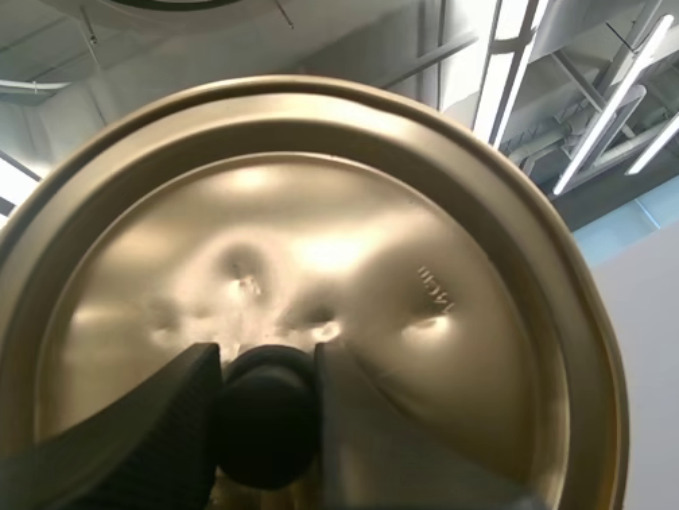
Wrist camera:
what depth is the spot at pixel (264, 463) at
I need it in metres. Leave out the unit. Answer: 0.115
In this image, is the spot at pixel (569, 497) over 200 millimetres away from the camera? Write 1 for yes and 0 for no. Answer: 0
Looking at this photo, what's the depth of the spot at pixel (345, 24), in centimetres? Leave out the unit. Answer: 109.5
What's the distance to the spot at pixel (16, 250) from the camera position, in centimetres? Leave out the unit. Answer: 13.5
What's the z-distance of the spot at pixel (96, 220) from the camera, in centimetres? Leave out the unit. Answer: 14.0
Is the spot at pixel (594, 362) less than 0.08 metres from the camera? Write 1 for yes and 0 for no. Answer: 0
